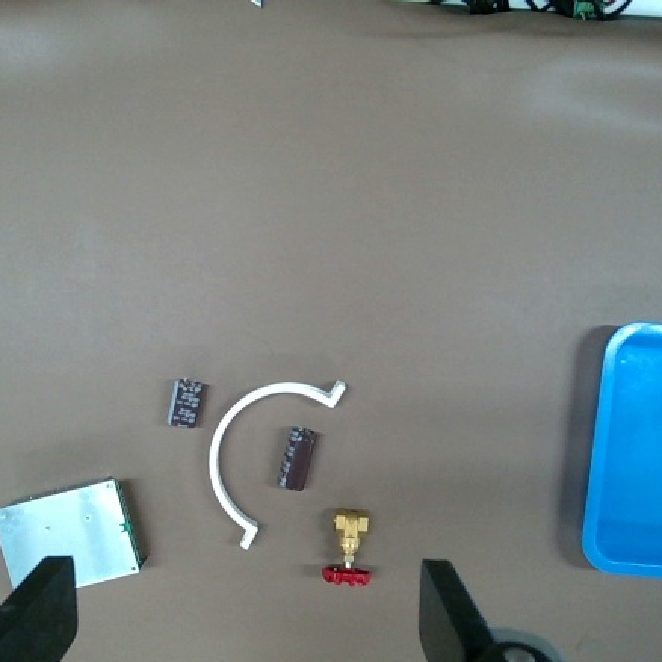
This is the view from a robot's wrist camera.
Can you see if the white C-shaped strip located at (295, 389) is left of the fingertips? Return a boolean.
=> False
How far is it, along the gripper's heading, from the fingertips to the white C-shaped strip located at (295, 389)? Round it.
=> 17in
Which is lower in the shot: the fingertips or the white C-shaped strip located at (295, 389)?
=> The fingertips
